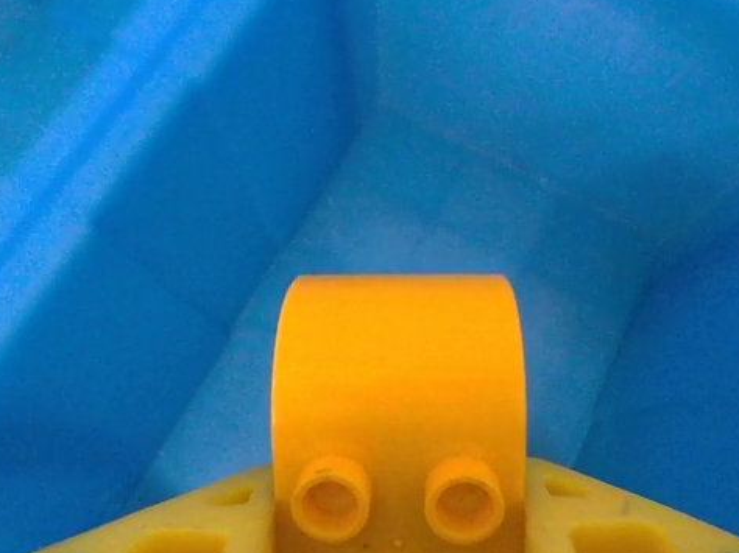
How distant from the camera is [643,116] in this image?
175 mm

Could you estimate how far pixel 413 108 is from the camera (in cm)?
23.3

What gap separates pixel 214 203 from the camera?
0.529 ft

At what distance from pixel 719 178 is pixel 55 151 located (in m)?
0.177

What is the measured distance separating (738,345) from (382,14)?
0.461 feet

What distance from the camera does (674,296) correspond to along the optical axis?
0.646 ft

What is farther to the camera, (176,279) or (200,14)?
(176,279)

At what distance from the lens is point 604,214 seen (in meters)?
0.228

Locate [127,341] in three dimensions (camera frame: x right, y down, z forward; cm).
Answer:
(-6.0, 1.6, 15.4)

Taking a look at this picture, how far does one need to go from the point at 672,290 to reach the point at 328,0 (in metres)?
0.143

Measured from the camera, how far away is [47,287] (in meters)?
0.116

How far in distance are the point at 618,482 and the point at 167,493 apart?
14.3cm

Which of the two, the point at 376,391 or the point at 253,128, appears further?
the point at 253,128

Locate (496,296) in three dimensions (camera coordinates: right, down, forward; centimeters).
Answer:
(1.7, 0.3, 8.3)

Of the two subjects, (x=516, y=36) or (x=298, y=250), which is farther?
(x=298, y=250)

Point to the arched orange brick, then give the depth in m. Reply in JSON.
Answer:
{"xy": [396, 374], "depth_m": 0.075}

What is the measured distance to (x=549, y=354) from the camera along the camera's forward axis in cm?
21.8

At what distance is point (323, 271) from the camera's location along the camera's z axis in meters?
0.228
